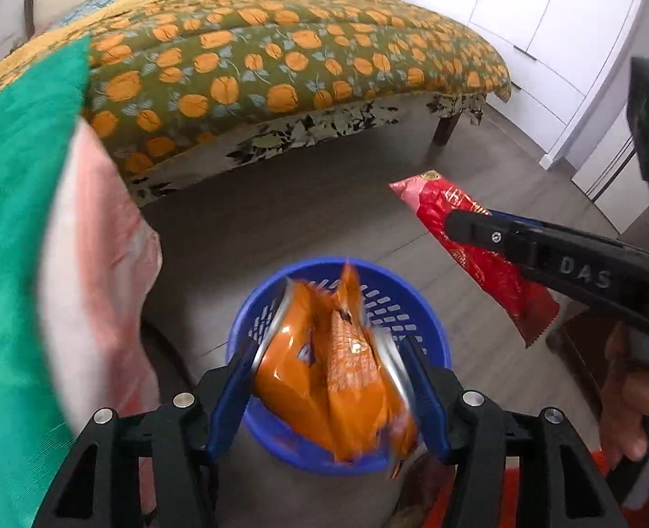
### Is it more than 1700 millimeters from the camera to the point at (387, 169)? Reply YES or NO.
NO.

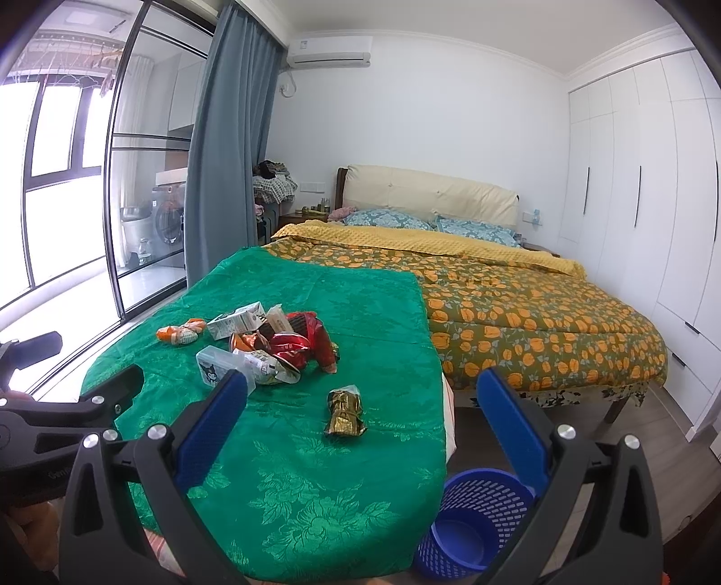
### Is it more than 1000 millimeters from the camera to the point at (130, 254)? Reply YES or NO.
YES.

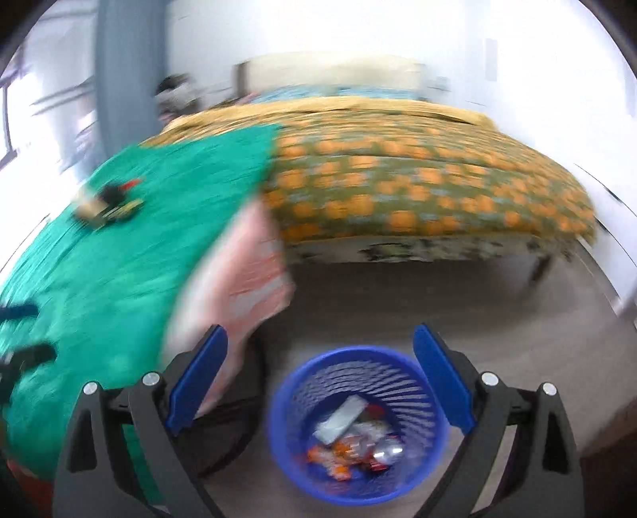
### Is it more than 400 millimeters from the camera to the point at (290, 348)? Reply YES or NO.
YES.

